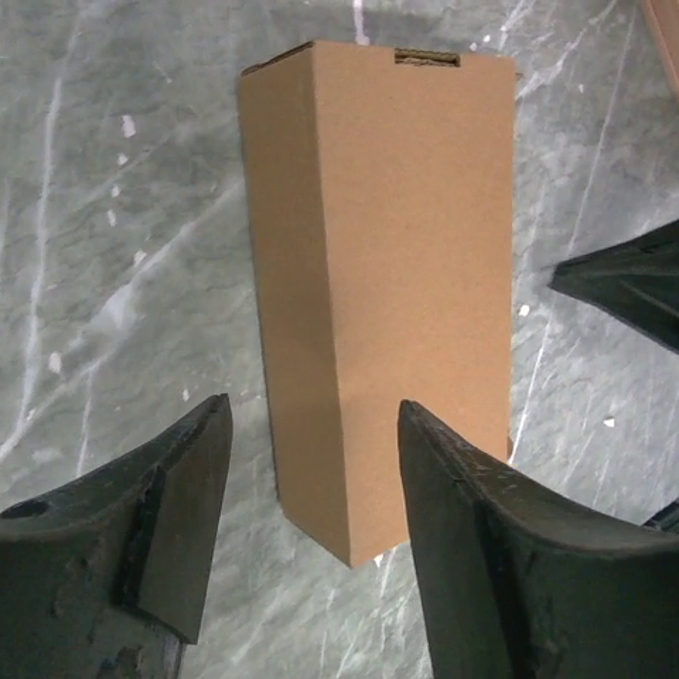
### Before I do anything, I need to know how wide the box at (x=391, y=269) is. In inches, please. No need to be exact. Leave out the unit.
4

